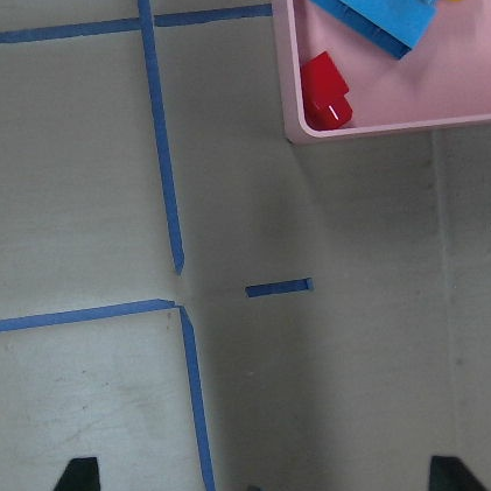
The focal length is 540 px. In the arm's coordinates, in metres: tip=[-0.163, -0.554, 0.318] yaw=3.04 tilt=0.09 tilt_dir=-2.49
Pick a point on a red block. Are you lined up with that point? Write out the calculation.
Red block: at (327, 93)
Spot straight below the gripper: (218, 318)
Gap right in the picture ≈ 0.092 m
Gap up in the picture ≈ 0.187 m
Picture right, in the arm's axes = (cos(yaw), sin(yaw)) = (cos(3.04), sin(3.04)) = (-0.995, 0.101)
Picture up, in the arm's axes = (-sin(yaw), cos(yaw)) = (-0.101, -0.995)
Move = gap right × picture right + gap up × picture up = 0.092 × (-0.995, 0.101) + 0.187 × (-0.101, -0.995) = (-0.110, -0.177) m
Goal = tip + move = (-0.163, -0.554) + (-0.110, -0.177) = (-0.273, -0.731) m
Distance to move = √((-0.110)² + (-0.177)²) = 0.208 m
Lined up (within 0.02 m)? 0.208 ≥ 0.02, so no
